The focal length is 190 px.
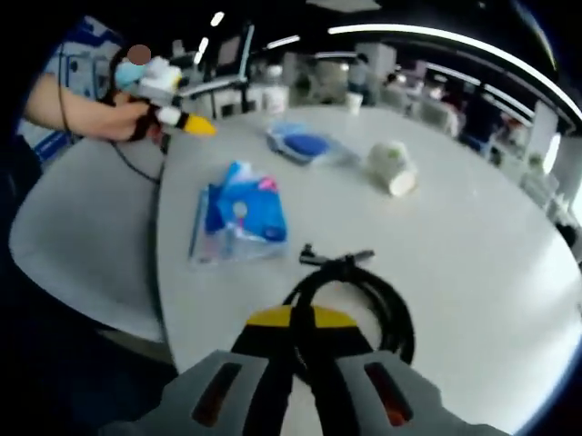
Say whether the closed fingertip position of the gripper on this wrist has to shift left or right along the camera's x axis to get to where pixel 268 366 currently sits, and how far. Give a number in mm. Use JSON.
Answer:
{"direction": "left", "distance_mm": 23}

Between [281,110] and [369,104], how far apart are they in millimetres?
3592

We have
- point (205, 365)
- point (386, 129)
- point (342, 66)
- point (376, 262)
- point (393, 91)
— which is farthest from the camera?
point (342, 66)

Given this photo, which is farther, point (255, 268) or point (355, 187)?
point (355, 187)

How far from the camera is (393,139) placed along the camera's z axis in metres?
0.486

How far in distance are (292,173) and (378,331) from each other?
0.254 m

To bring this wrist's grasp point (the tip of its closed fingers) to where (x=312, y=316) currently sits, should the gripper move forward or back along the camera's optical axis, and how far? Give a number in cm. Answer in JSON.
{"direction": "back", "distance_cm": 3.3}

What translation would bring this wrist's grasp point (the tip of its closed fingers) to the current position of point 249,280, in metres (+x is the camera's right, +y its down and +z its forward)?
(-0.057, -0.002, 0.038)

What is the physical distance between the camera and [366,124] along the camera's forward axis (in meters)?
0.578

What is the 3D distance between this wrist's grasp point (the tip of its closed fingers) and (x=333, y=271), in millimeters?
24

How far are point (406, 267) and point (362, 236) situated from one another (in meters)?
0.061

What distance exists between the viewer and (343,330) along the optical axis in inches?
3.18

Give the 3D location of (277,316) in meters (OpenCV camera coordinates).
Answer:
(-0.012, 0.051, 0.094)

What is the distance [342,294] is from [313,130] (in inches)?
17.65

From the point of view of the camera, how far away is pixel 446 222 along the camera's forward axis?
22.9cm

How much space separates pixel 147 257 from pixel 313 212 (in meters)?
0.220

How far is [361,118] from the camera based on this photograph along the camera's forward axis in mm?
650

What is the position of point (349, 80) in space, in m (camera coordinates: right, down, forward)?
(0.942, -2.678, 2.848)

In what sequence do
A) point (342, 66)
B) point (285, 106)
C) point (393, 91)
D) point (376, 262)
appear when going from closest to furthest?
point (376, 262), point (285, 106), point (393, 91), point (342, 66)

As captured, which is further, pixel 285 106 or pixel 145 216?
pixel 285 106

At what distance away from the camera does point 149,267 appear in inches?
6.76

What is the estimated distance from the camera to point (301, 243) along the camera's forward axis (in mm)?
199

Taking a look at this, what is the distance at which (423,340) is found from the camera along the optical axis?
4.70 inches

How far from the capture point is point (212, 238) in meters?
0.198

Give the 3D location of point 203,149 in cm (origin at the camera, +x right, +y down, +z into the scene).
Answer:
(-22.7, -17.0, 39.0)

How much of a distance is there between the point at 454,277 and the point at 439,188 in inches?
8.36

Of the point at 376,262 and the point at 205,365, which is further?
the point at 376,262
